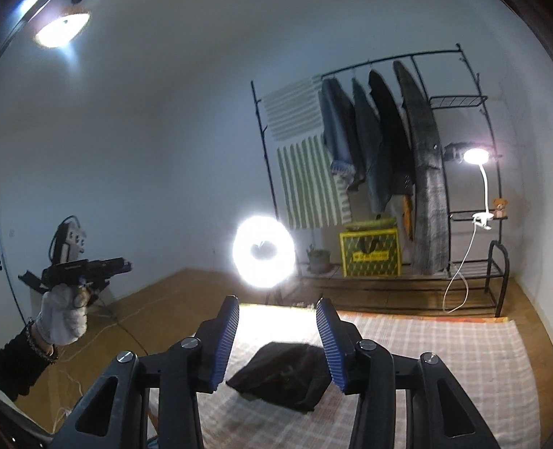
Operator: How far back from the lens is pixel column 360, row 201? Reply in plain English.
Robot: The depth is 122.2 cm.
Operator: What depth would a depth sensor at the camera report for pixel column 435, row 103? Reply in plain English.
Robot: Somewhere near 81.1 cm.
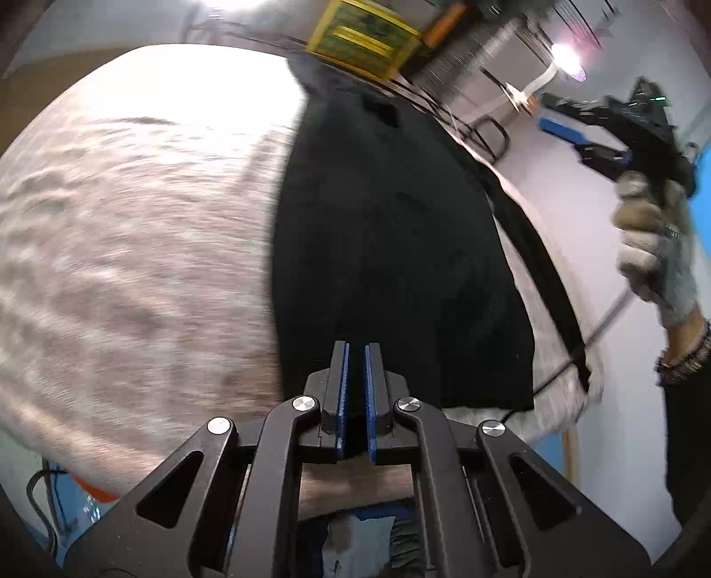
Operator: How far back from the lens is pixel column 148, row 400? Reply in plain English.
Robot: The depth is 9.8 cm.
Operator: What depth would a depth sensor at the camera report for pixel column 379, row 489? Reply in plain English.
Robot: Somewhere near 12.6 cm.
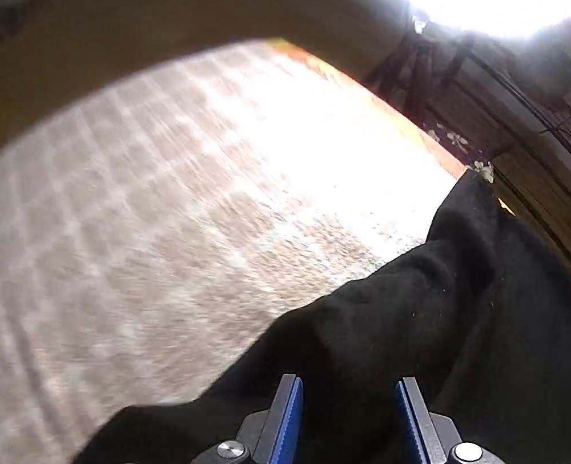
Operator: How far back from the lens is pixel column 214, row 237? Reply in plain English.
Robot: The depth is 20.1 cm.
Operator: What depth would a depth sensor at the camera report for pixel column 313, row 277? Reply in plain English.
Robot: Somewhere near 19.2 cm.
